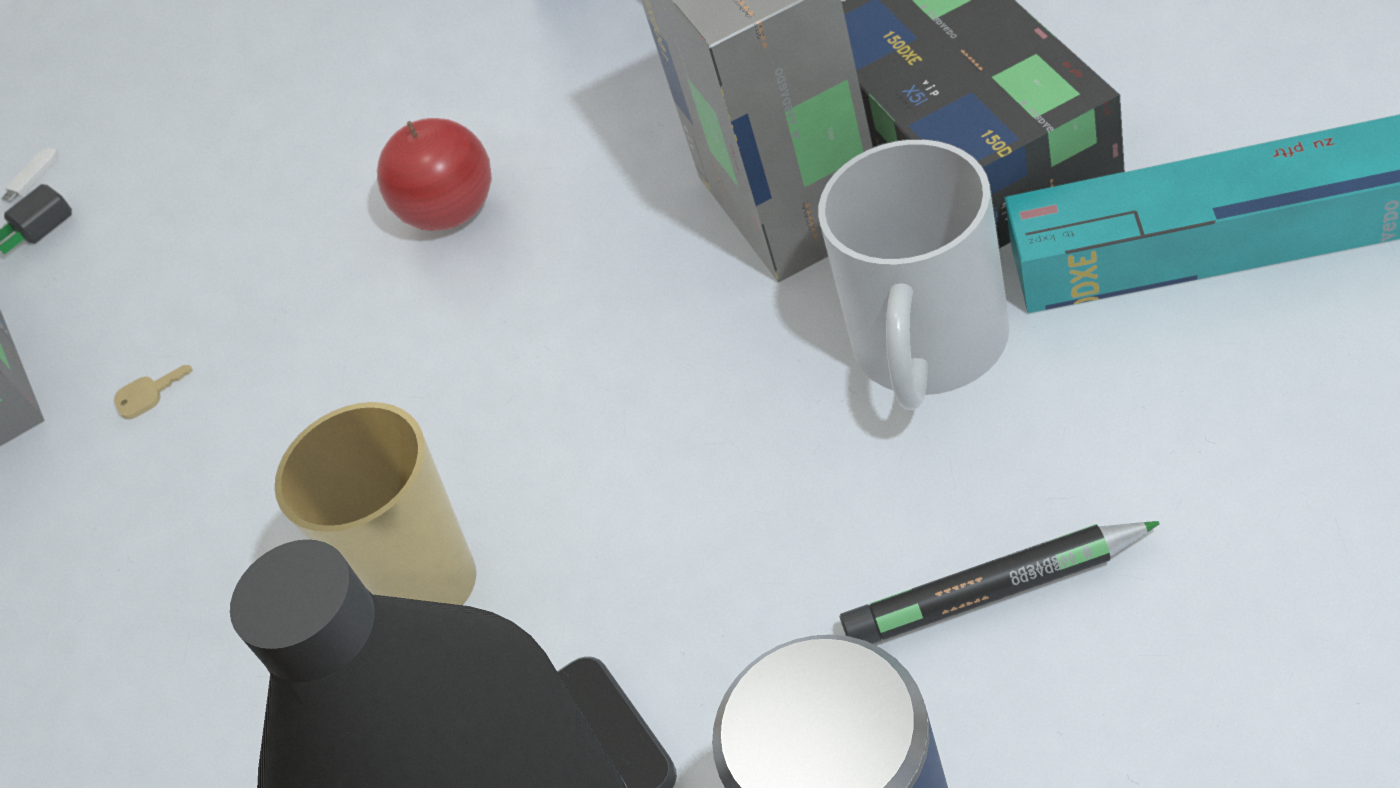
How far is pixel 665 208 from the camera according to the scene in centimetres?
90.6

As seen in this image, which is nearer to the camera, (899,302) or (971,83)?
(899,302)

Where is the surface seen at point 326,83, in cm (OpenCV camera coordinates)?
(-23.0, -19.1, 104.5)

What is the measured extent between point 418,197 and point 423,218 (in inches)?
0.55

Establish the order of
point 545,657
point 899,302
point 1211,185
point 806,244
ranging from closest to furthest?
1. point 545,657
2. point 899,302
3. point 1211,185
4. point 806,244

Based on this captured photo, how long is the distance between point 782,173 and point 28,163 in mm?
525

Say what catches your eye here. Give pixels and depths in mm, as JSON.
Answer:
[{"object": "box", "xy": [985, 92], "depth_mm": 817}, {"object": "plug", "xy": [34, 217], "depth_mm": 1004}]

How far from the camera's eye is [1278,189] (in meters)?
0.765

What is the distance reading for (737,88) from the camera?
758 millimetres

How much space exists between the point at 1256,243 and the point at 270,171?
0.562m

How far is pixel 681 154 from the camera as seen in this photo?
929 mm

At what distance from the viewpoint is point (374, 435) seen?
0.747 meters

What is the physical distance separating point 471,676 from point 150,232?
644 millimetres

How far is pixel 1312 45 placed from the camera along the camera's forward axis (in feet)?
2.849

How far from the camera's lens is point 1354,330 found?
754 millimetres

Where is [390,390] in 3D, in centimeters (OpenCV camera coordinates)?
(-15.9, -0.2, 87.0)

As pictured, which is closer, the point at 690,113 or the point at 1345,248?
the point at 1345,248

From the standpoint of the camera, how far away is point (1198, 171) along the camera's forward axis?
0.782m
